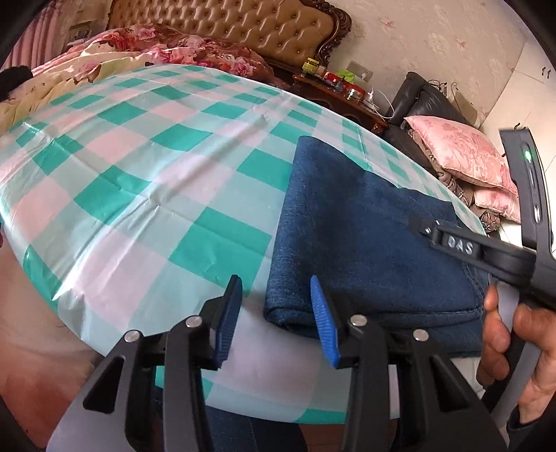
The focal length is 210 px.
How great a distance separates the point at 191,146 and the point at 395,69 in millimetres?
1575

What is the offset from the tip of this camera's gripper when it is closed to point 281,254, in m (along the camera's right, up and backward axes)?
(0.004, 0.019, -0.005)

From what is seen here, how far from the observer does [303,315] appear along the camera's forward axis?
11.1 centimetres

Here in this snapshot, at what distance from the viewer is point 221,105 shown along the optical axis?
0.981 ft

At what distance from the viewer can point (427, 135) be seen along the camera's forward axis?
74.8cm

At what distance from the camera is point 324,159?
0.210m

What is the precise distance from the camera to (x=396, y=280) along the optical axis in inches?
6.04

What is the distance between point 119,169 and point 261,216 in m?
0.139

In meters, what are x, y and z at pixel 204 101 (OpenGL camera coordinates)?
(-0.118, 0.211, -0.293)

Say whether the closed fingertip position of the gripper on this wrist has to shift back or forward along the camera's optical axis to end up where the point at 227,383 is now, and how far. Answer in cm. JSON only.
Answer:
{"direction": "back", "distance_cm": 3.9}

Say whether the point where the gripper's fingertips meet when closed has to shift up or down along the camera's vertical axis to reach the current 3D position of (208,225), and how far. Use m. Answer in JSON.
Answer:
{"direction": "up", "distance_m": 0.037}

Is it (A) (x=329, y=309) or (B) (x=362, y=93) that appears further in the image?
(B) (x=362, y=93)

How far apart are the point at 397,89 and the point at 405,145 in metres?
0.739

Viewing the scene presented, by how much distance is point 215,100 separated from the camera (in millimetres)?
309

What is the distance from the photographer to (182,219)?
0.144 meters

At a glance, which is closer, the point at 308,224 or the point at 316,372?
the point at 316,372

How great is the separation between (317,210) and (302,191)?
0.065 feet

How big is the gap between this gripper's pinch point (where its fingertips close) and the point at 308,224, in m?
0.050

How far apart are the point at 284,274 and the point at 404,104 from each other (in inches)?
54.44

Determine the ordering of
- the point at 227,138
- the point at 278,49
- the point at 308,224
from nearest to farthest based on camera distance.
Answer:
1. the point at 308,224
2. the point at 227,138
3. the point at 278,49

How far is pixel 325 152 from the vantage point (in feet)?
0.719

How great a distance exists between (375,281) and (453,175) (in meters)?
0.889

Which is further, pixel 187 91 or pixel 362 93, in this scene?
pixel 362 93

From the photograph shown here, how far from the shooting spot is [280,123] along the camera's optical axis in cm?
31.3

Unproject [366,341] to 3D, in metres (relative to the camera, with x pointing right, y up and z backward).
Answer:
(0.032, -0.039, -0.063)

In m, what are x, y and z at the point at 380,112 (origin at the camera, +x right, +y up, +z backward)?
(0.648, 0.730, -1.076)

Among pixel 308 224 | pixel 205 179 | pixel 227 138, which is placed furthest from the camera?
pixel 227 138
